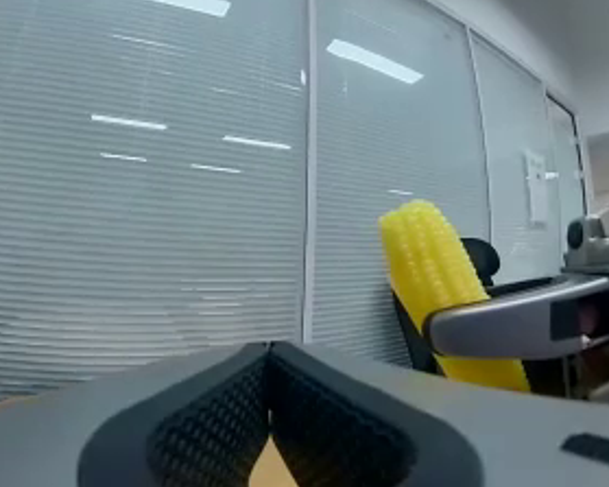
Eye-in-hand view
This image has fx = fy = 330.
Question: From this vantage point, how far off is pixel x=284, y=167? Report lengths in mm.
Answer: about 1021 millimeters

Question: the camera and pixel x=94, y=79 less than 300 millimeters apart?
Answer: no

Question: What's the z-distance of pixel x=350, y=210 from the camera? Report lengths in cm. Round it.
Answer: about 115 centimeters

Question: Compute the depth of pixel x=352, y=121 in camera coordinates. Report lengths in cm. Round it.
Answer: about 116 centimeters

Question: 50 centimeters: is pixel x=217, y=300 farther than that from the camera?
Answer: yes

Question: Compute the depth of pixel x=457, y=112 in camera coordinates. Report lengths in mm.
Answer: about 1509 millimeters

